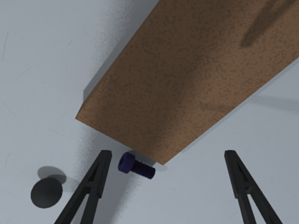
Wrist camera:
Compared with the jaws, the bolt is off to the left.
Relative to the gripper, the ball is on the left.
